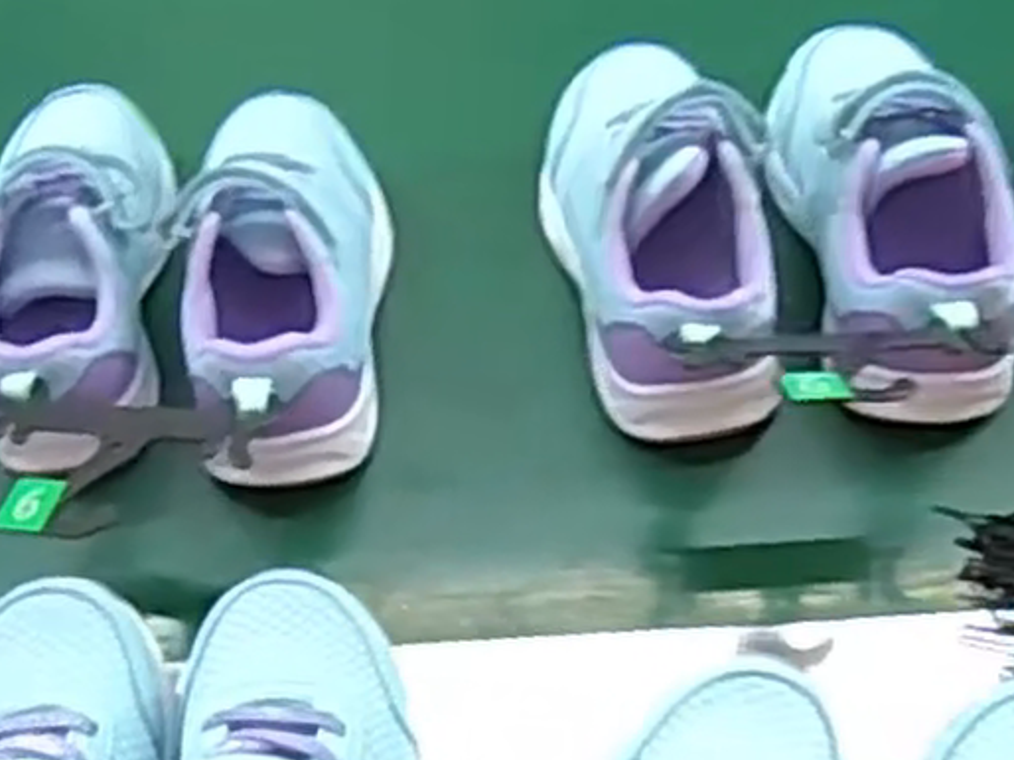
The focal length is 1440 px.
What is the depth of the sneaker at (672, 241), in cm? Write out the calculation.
Edge pixels: (637, 43), (677, 442)
True span across the view ≈ 15.0 cm
Apparent span = √((677 − 637)² + (442 − 43)²) = 401 px
Depth = focal length × true span ÷ apparent span = 1440 × 15.0 ÷ 401 = 53.9 cm
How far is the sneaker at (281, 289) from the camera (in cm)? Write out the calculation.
Edge pixels: (281, 92), (281, 487)
True span across the view ≈ 14.9 cm
Apparent span = 487 − 92 = 395 px
Depth = focal length × true span ÷ apparent span = 1440 × 14.9 ÷ 395 = 54.3 cm
